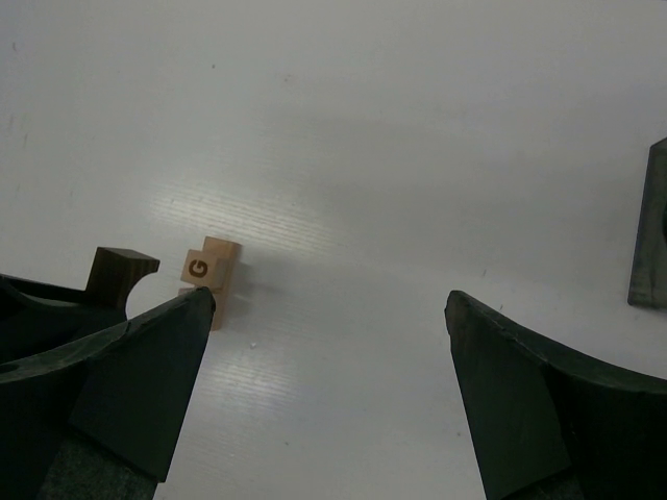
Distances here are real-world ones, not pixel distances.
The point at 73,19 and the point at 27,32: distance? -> 5.6 centimeters
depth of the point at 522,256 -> 38.4 centimeters
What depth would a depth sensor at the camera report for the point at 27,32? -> 45.7 centimeters
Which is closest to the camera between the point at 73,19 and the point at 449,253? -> the point at 449,253
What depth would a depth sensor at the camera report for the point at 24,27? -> 45.8 centimeters
